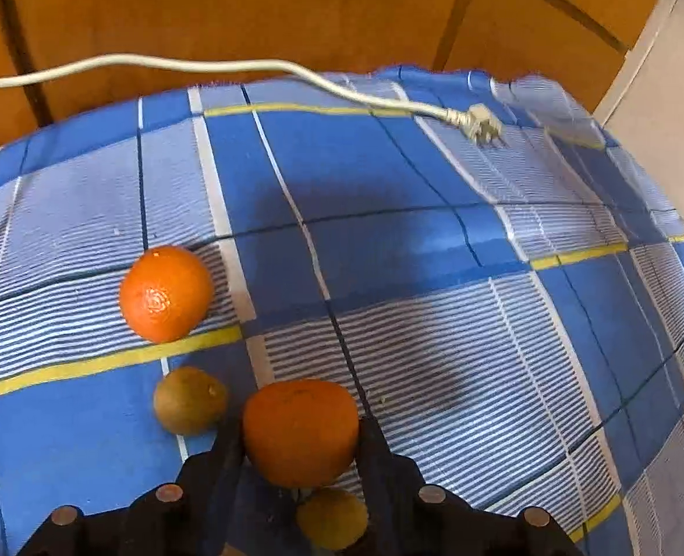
[request] Can you tell me whether the round orange tangerine @ (300, 430) or pixel (564, 507) is closer to the camera?
[reply] The round orange tangerine @ (300, 430).
[request] Depth to the green-brown kiwi @ (190, 400), please.
[reply] The green-brown kiwi @ (190, 400) sits about 0.108 meters away.
[request] Guess how far pixel (279, 211) is from the lens.
[reply] It's roughly 0.180 meters from the lens.
[request] distance camera pixel (226, 88)
[reply] About 0.229 meters.
